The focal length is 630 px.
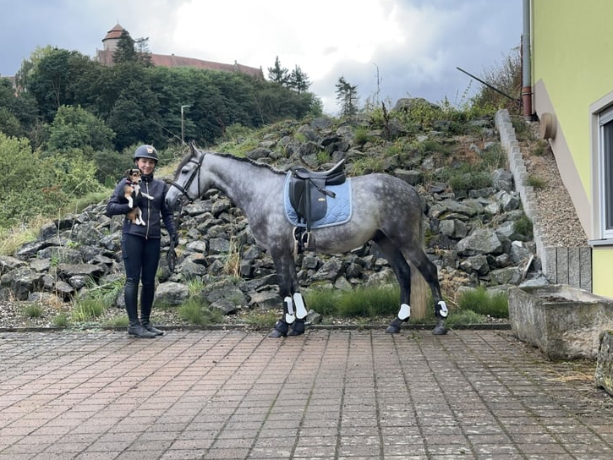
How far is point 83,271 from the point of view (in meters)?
10.3

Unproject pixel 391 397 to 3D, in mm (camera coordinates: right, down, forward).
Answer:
(639, 1249, 4741)

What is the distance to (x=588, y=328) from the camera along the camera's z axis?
5766 millimetres

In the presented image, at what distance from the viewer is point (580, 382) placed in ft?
16.4

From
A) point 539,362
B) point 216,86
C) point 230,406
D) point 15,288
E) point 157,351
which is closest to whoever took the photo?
point 230,406

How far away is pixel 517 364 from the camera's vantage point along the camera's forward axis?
18.9 ft

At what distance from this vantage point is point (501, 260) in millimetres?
9594

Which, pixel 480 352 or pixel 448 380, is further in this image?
pixel 480 352

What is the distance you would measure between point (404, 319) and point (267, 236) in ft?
6.38

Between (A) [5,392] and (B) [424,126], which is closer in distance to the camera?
(A) [5,392]

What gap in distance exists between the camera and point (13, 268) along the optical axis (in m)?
10.7

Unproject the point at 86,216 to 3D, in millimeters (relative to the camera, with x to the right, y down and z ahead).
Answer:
(-4638, -277, 13348)

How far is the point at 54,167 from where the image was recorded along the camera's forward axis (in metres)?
42.1

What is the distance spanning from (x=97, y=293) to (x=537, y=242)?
672 centimetres

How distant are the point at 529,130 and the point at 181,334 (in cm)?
878

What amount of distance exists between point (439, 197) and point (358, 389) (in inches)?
283

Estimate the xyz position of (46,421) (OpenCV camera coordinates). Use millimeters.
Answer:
(-1796, 1325, 4371)

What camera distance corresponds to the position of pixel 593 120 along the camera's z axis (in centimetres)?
832

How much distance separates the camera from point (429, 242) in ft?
34.0

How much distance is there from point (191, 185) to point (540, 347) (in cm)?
456

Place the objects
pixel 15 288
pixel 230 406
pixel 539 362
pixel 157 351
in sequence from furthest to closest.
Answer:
1. pixel 15 288
2. pixel 157 351
3. pixel 539 362
4. pixel 230 406

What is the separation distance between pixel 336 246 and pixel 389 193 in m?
0.91
